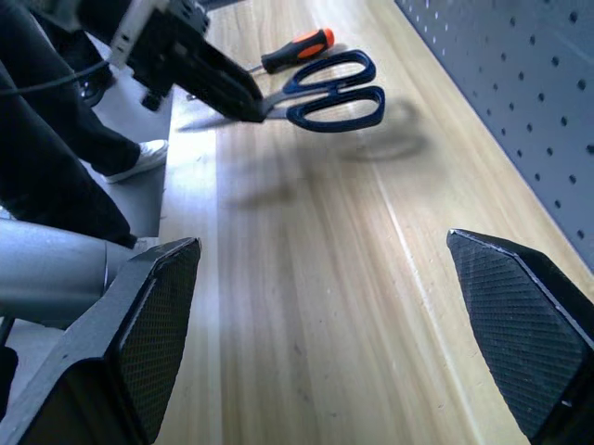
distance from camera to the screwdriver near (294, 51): 0.408 m.
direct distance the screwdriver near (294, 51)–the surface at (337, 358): 0.333 m.
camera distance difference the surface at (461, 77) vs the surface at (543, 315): 0.258 m.
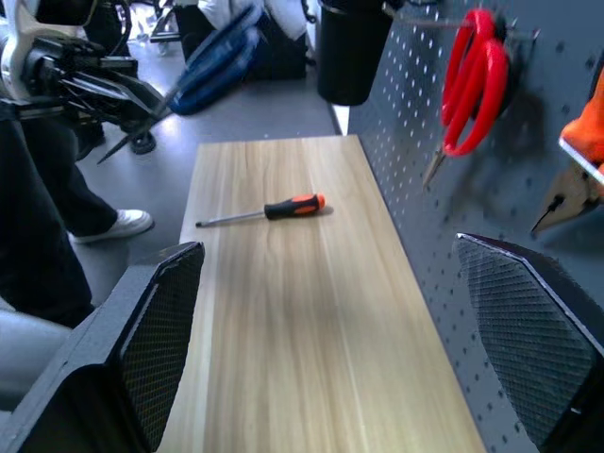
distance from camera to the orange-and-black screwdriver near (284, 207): 0.517 m.
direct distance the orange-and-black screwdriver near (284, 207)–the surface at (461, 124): 0.300 m.
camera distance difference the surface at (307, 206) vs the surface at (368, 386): 0.174 m.
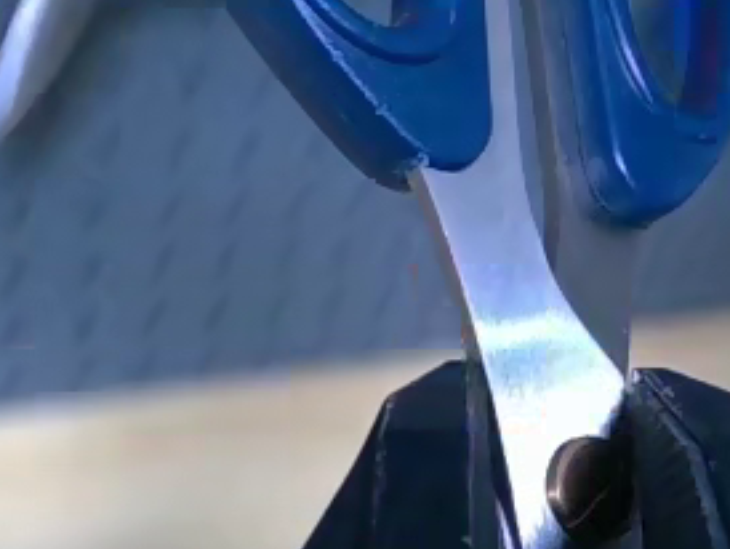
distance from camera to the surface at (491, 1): 0.111 m.
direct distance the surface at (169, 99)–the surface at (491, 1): 0.240 m.
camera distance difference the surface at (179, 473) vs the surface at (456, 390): 0.288 m.
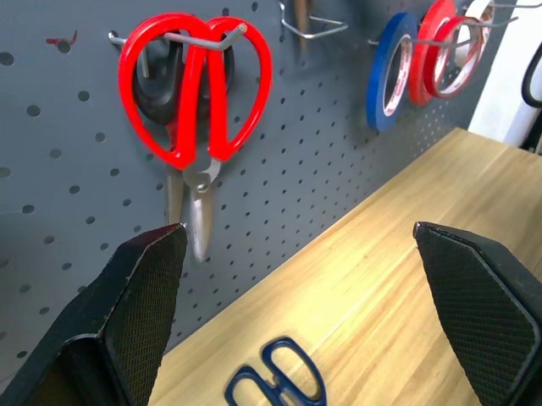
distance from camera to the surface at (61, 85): 0.165 m.
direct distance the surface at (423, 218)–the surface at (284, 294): 0.221 m.
